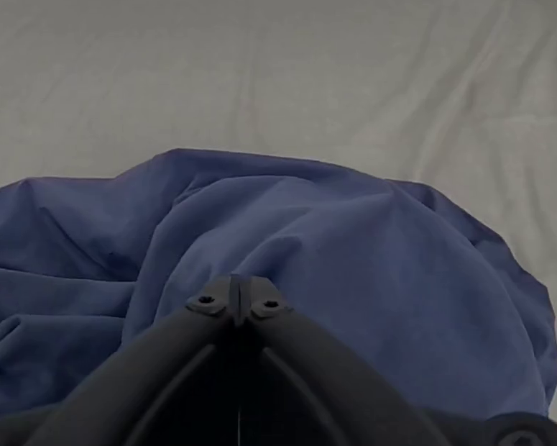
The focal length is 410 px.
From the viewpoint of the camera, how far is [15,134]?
0.340m

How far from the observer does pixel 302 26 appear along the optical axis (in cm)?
45.8

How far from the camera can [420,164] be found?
314 mm

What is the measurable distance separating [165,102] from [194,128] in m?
0.052

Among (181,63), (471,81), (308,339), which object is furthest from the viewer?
(181,63)

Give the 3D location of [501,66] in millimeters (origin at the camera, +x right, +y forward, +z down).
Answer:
(249, 385, -153)

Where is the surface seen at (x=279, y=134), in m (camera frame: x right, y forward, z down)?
(0.002, 0.341, -0.075)

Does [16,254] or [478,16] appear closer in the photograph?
[16,254]

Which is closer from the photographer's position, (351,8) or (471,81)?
(471,81)

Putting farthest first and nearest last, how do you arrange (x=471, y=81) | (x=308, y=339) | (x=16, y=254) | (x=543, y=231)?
1. (x=471, y=81)
2. (x=543, y=231)
3. (x=16, y=254)
4. (x=308, y=339)

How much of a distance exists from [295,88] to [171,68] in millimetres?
140

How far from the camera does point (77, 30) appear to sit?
0.470 meters

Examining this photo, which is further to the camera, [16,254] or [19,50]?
[19,50]

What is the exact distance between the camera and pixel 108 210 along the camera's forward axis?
253mm

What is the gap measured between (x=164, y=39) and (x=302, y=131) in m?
0.236

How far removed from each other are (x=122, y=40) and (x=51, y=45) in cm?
10.5

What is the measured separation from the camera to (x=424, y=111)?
0.350 meters

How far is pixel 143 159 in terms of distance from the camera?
32.4 cm

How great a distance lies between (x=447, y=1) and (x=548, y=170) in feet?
1.085

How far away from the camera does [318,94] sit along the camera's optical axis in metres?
0.372

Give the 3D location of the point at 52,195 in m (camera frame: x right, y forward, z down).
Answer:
(-0.150, 0.248, -0.011)

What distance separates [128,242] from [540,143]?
34.3 cm

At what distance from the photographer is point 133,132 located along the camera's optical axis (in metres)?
0.344
